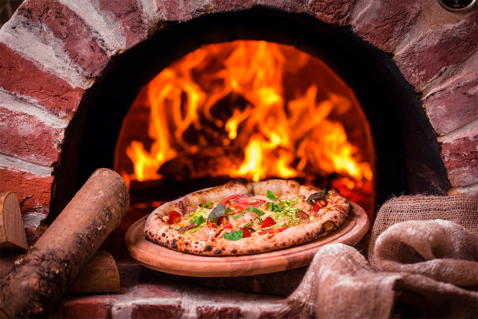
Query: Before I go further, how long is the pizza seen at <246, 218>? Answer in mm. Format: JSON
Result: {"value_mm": 319}
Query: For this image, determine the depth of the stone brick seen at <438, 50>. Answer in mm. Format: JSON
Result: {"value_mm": 546}
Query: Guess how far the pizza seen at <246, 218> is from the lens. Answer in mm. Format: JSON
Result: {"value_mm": 606}
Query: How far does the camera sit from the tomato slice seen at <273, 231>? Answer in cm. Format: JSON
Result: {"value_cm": 55.6}
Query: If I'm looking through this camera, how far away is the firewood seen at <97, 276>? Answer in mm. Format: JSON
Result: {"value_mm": 509}
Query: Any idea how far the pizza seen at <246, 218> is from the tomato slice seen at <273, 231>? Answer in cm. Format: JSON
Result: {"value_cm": 6.3}
